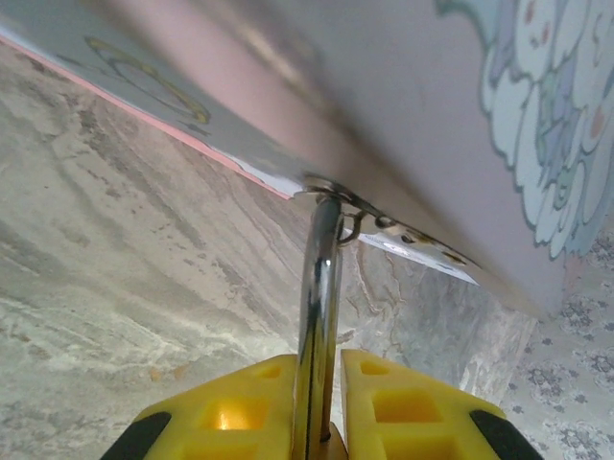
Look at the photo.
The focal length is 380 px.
- pixel column 138, row 210 depth from viewpoint: 0.090 m
- pixel column 138, row 210 distance from pixel column 124, row 399: 0.053 m
- which farther pixel column 124, row 399 vs pixel column 56, row 282: Pixel column 124, row 399
- larger camera distance pixel column 538, row 430 or pixel column 103, row 291: Pixel column 538, row 430
- farther one between pixel column 153, row 369 and pixel column 106, row 103: Pixel column 153, row 369
